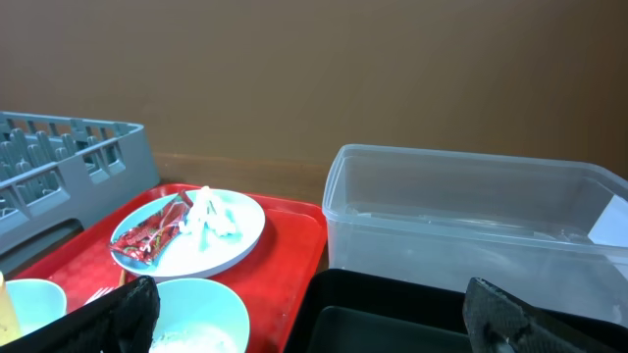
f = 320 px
Estimate how far pixel [99, 91] lies from pixel [418, 96] in the physical scene. [cm]

62.3 cm

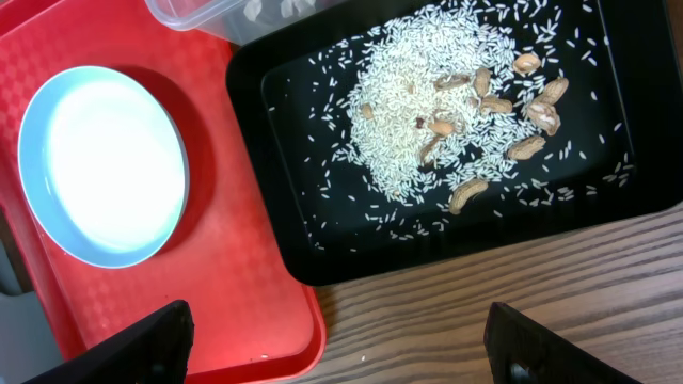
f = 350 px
Estimate how far pixel [492, 153] lies from pixel [86, 89] in the physical scene. [cm]

36.2 cm

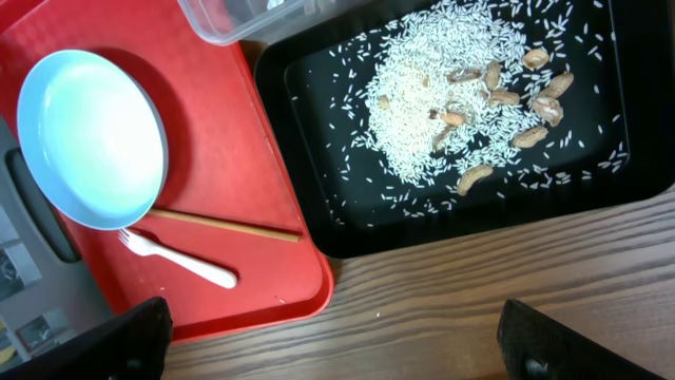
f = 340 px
Estimate how far pixel [447, 17] lies from pixel [417, 350] in the physical scene. [cm]

31.6 cm

